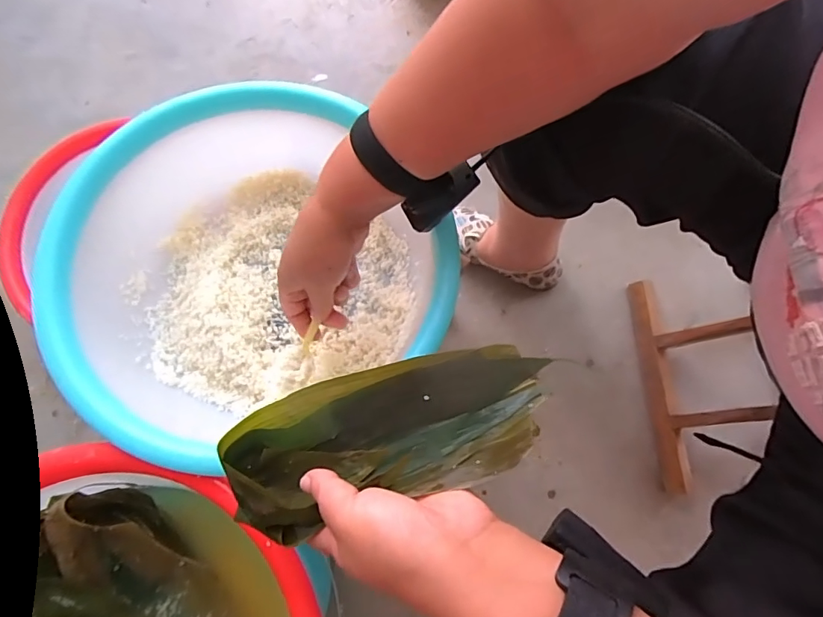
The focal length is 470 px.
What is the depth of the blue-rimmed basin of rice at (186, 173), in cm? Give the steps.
Endpoints: (91, 427), (451, 218)
Real size ≈ 41.5 cm
Size in pixels = √((451 - 91)² + (427 - 218)²) = 416 px
Distance from the camera = focal length · real size / size in pixels = 470 · 41.5 / 416 = 46.9 cm
